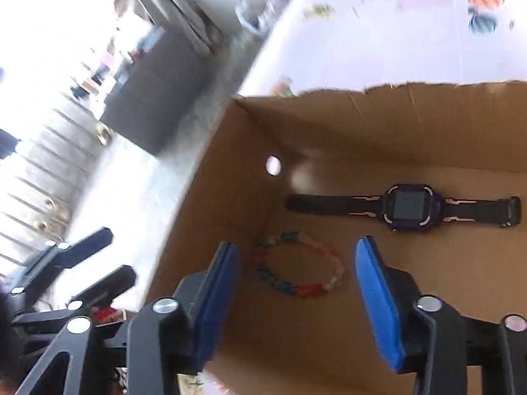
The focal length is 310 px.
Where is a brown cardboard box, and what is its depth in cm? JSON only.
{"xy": [304, 361], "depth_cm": 23.5}
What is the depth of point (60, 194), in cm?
183.7
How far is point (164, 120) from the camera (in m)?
1.472
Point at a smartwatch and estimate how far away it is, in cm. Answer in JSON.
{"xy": [406, 206], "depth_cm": 24.2}
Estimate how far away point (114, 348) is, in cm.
6.1
